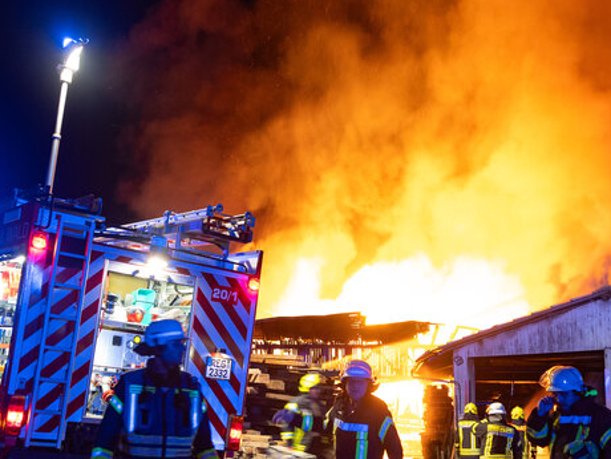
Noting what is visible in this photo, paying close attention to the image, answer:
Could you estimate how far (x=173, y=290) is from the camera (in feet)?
27.3

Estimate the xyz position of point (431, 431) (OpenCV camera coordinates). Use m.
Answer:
(3.65, 5.89, 20.04)

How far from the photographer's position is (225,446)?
7.76 m

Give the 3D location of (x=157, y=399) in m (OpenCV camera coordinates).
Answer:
(-0.89, 1.02, 4.16)

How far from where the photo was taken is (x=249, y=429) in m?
17.5

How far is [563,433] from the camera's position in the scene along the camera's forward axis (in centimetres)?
466

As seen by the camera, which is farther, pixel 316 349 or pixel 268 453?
pixel 316 349

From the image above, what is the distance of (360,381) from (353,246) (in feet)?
90.7

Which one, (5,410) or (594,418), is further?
(5,410)

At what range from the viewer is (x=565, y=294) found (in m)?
28.2

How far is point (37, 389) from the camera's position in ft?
22.4

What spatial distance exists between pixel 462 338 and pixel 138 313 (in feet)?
47.6

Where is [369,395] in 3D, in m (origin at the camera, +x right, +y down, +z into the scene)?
(0.50, 1.29, 5.34)

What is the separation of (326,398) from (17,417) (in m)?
3.18

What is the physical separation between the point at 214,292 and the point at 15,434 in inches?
102

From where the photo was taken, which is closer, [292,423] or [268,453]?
[292,423]

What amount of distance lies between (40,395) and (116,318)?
4.63 feet

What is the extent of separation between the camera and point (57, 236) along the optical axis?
7049 mm

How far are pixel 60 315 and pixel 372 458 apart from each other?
12.0 ft

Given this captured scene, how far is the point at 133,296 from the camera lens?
8152mm

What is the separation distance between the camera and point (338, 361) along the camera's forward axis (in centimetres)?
2327

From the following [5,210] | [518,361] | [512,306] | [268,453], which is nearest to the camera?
[5,210]

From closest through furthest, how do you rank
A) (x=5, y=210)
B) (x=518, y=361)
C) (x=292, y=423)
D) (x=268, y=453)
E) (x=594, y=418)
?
(x=594, y=418), (x=292, y=423), (x=5, y=210), (x=268, y=453), (x=518, y=361)
